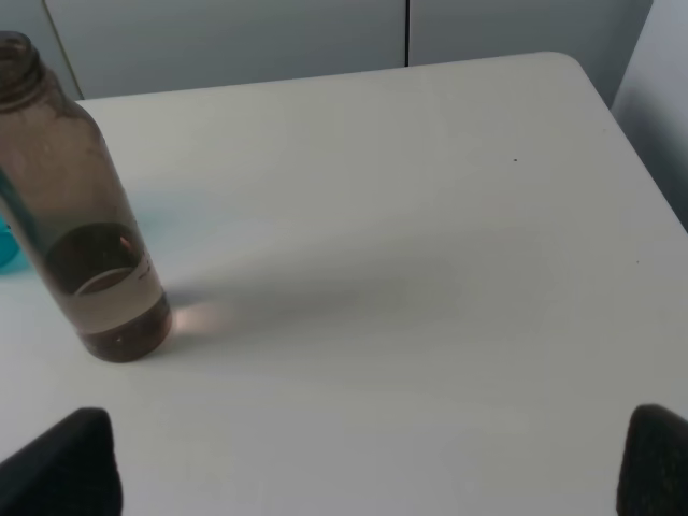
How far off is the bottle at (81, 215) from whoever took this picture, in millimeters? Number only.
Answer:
353
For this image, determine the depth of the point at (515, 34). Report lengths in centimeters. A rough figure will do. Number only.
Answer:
76
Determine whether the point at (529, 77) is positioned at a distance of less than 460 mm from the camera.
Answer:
no
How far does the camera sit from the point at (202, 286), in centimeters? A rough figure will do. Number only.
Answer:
48
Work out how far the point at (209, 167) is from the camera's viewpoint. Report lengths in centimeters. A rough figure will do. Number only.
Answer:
58
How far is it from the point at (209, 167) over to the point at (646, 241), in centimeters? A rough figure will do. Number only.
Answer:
36
